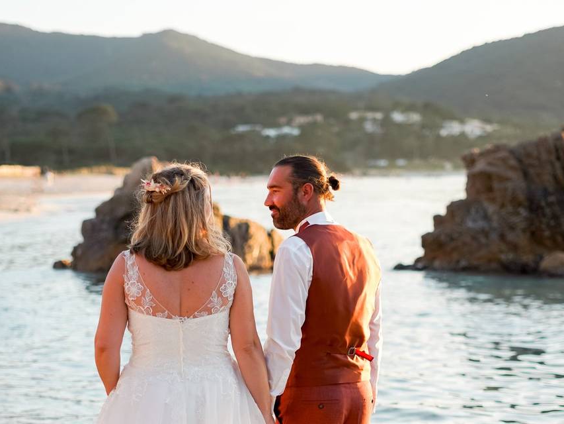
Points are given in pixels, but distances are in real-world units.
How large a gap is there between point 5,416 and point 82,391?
981 millimetres

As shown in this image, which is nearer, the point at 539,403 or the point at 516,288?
the point at 539,403

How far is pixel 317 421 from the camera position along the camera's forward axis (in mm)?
3053

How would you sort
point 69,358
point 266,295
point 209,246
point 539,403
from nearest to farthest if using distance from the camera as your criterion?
point 209,246 < point 539,403 < point 69,358 < point 266,295

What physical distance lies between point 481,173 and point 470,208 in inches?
27.5

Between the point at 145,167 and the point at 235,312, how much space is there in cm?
1415

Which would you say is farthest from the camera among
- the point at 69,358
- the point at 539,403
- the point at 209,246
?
the point at 69,358

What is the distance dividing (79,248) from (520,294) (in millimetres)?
8461

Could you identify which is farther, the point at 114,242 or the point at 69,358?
the point at 114,242

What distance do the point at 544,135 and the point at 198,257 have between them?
14852 millimetres

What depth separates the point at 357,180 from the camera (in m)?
79.4

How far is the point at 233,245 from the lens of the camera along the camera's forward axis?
617 inches

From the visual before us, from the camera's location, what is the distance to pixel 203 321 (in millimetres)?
3022

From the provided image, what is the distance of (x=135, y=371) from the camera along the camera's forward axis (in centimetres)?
313

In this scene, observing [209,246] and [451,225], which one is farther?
[451,225]

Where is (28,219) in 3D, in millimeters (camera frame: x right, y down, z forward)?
(-8702, 261, 30188)

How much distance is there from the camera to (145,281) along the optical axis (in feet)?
9.65

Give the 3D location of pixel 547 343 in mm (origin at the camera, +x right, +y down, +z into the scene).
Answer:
(3027, 1498, 10018)

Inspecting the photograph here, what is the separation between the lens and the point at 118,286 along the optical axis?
298 centimetres

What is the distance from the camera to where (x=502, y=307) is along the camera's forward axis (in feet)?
40.9

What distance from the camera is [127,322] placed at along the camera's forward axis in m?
3.13

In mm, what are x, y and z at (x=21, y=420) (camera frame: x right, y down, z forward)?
(-2013, 1607, 6789)

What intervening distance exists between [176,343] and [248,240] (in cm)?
1303
